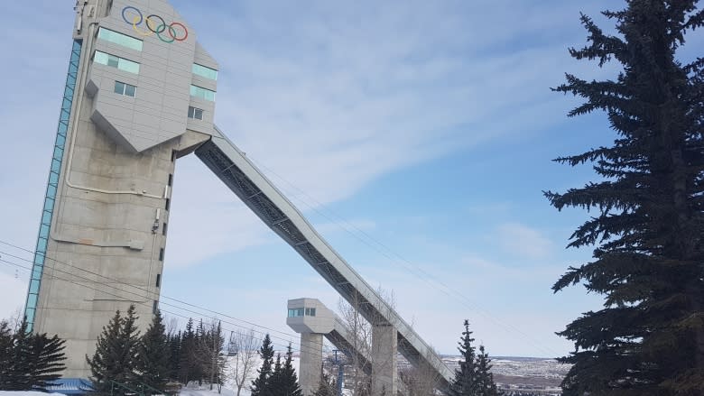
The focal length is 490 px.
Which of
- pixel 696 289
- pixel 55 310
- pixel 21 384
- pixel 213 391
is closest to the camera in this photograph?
pixel 696 289

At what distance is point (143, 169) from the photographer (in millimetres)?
50594

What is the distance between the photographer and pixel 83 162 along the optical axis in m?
49.4

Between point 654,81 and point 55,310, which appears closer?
point 654,81

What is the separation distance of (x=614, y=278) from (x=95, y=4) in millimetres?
58626

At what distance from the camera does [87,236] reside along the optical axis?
48.2 metres

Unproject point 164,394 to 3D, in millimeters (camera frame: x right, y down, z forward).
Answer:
(-13142, 13807, 34062)

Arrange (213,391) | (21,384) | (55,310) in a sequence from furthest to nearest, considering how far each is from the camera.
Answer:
1. (213,391)
2. (55,310)
3. (21,384)

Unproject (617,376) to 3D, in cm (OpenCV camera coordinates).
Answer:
(763, 513, 1394)

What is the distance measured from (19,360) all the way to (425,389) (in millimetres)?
32176

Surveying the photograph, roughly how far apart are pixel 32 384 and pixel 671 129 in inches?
1530

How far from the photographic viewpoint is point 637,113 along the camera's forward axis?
14523mm

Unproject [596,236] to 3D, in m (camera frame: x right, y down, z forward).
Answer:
(7.71, 1.22, 15.32)

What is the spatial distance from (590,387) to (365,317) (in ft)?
145

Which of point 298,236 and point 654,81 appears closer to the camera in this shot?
point 654,81

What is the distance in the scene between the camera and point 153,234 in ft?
163

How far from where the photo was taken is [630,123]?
15477 millimetres

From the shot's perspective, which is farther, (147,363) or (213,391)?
(213,391)

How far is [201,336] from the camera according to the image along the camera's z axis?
66750mm

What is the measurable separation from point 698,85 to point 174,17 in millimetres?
52947

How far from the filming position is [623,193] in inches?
545

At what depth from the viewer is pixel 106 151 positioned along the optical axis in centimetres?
5053

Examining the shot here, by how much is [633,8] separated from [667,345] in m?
9.52
